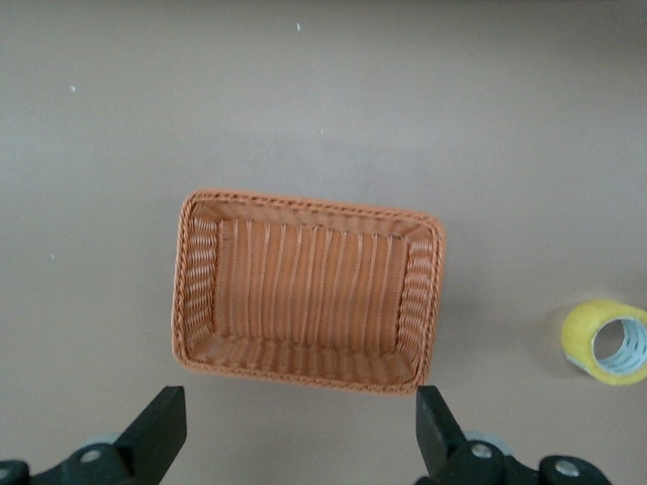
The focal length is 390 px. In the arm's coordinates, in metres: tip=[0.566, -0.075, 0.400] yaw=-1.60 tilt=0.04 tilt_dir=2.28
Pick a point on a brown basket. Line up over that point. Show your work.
Brown basket: at (308, 216)
Going straight down, the gripper lands at: (328, 257)
Offset right in the image ≈ -0.024 m
Offset up in the image ≈ 0.060 m
Image right, in the arm's axes = (cos(yaw), sin(yaw)) = (cos(-1.60), sin(-1.60)) = (-0.029, -1.000)
Image up, in the arm's axes = (-sin(yaw), cos(yaw)) = (1.000, -0.029)
Move = offset right × image right + offset up × image up = -0.024 × (-0.029, -1.000) + 0.060 × (1.000, -0.029) = (0.061, 0.022) m
Goal = tip + move = (0.566, -0.075) + (0.061, 0.022) = (0.627, -0.053) m
Distance to move = √(0.061² + 0.022²) = 0.065 m
Lined up before the move (within 0.02 m)? 0.065 ≥ 0.02, so no
